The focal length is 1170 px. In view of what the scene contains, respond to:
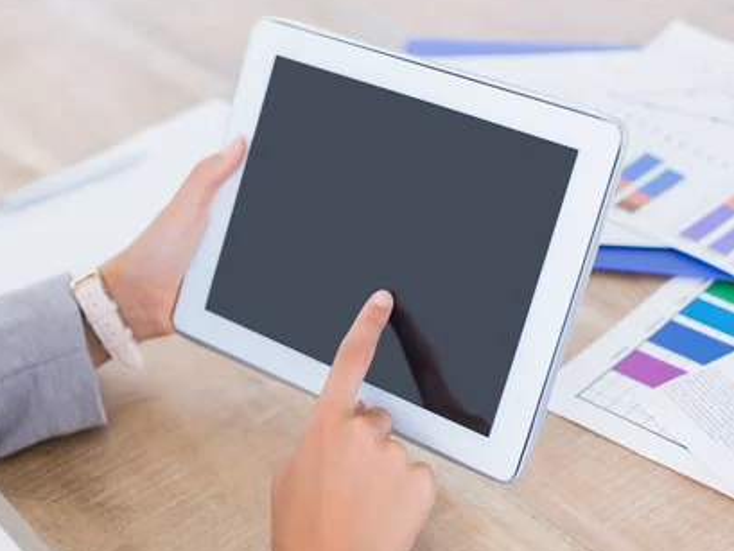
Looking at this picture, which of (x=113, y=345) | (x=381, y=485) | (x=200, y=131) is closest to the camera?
(x=381, y=485)

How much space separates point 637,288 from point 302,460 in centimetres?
30

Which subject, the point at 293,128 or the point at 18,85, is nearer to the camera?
the point at 293,128

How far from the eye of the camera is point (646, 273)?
0.84 meters

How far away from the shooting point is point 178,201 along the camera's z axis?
0.76 metres

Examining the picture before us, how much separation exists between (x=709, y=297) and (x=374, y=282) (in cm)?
27

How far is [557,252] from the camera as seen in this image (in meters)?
0.65

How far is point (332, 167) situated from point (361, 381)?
0.13m

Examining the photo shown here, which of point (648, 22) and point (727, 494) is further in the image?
point (648, 22)

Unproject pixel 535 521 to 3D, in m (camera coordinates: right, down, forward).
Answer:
(0.10, 0.14, 0.69)

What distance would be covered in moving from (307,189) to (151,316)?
0.16 meters

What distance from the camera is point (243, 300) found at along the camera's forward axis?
74 centimetres

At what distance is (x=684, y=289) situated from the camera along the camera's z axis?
826 millimetres

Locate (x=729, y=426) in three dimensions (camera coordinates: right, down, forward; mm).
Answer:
(219, 91, 718)

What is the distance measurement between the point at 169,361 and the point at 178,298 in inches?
2.8

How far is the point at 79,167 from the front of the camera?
0.97m

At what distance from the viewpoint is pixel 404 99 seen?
2.28 ft

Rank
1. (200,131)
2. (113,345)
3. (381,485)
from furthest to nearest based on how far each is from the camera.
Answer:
(200,131), (113,345), (381,485)

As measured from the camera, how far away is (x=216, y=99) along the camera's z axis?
3.46ft

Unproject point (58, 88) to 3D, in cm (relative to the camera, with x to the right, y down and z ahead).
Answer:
(-29, -17, 109)

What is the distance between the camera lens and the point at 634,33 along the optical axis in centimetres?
110

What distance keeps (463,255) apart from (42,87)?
578mm

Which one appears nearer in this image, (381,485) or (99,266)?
(381,485)
